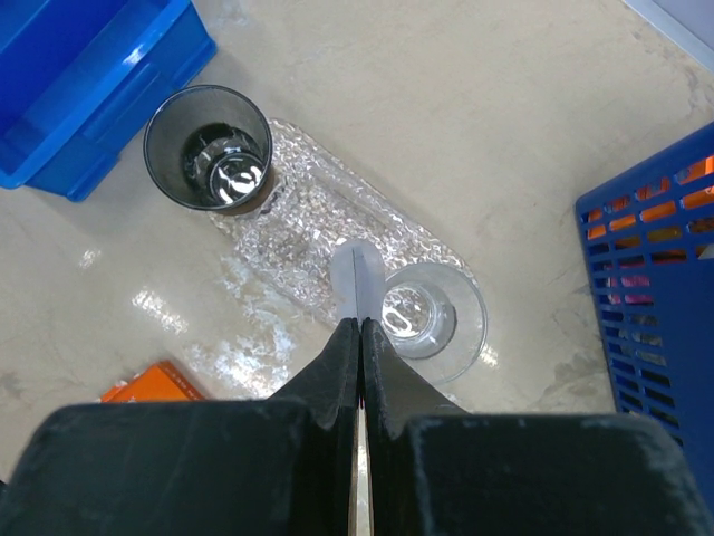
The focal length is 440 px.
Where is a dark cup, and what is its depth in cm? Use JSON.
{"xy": [206, 139], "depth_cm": 33.4}
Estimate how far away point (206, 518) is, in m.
0.03
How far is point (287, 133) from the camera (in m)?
0.40
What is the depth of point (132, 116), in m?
0.36
